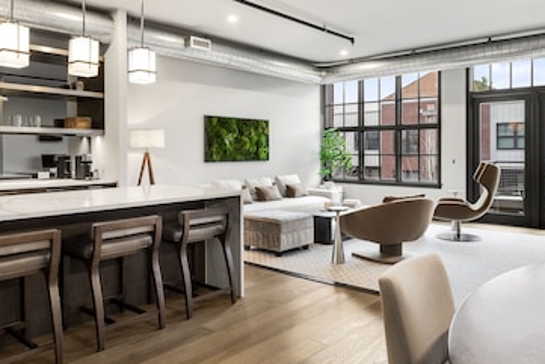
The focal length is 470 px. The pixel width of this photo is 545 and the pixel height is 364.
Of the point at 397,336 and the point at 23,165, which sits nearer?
the point at 397,336

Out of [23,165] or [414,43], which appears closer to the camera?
[23,165]

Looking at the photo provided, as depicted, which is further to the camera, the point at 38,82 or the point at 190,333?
the point at 38,82

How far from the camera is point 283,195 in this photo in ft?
26.2

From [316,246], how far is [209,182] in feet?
7.43

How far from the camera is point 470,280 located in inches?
177

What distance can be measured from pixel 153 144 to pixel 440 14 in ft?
12.9

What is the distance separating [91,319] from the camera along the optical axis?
3.49 meters

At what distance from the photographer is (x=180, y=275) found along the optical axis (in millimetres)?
4039

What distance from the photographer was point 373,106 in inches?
361

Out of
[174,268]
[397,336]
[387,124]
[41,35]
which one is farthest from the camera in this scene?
[387,124]

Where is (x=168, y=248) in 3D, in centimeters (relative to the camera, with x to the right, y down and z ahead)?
(-86, 54, 394)

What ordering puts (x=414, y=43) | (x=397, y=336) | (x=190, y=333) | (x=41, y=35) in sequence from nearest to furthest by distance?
(x=397, y=336) → (x=190, y=333) → (x=41, y=35) → (x=414, y=43)

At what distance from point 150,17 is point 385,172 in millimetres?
5356

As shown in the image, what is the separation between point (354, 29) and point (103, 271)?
185 inches

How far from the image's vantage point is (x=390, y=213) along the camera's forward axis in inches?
187

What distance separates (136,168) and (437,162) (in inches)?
206

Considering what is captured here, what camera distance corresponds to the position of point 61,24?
4.85 meters

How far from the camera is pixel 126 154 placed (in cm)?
557

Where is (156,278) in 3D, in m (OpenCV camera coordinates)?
(-0.80, 0.66, 3.29)

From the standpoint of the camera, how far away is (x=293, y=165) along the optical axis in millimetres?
9001

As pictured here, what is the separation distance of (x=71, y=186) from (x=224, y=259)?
233 centimetres

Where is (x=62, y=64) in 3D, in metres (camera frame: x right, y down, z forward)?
(-2.57, -1.45, 5.69)
